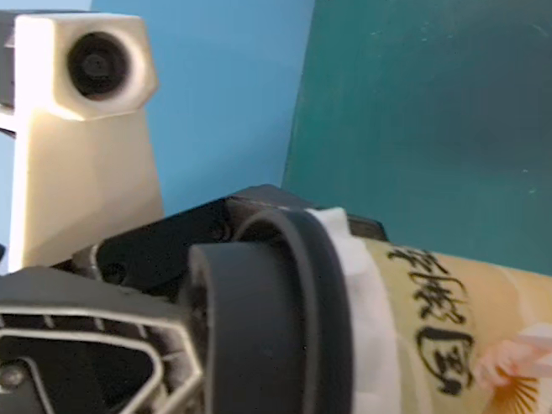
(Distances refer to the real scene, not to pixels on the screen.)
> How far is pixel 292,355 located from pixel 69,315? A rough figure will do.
About 8 cm.
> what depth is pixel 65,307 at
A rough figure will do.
About 19 cm.
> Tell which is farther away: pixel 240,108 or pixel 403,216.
Pixel 240,108.
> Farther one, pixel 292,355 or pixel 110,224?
Pixel 110,224.
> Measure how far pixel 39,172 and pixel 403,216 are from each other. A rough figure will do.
About 25 cm.
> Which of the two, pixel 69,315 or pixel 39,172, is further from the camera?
Pixel 39,172.
